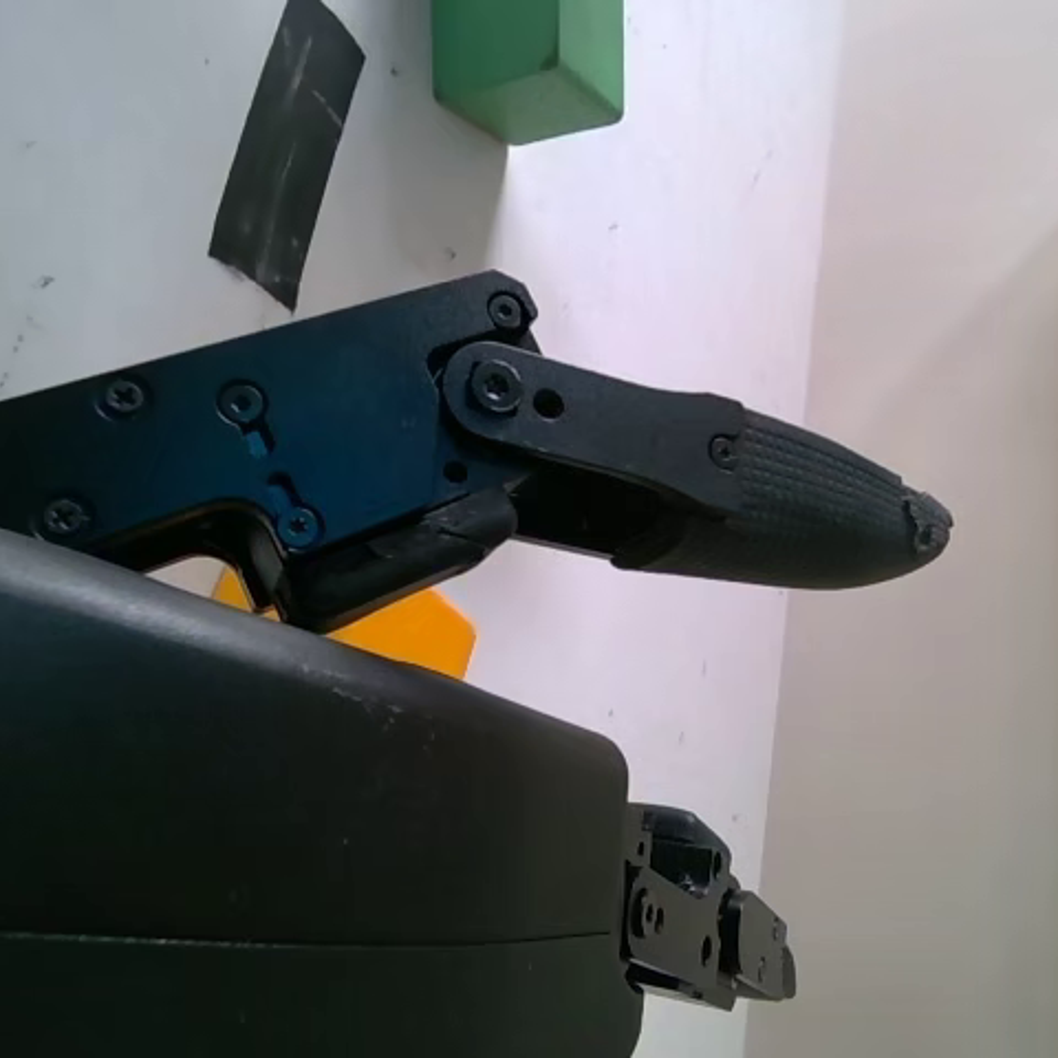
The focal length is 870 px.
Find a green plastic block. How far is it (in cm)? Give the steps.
Pixel: (525, 67)
Opposite edges: (433, 72), (622, 72)
Apparent size = 622 − 433 = 189 px
True size ≈ 5.9 cm
Depth = focal length × true size / apparent size = 870 × 5.9 / 189 = 27.2 cm
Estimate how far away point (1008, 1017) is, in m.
0.544
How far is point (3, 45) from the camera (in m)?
0.157
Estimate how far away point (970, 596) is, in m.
0.624
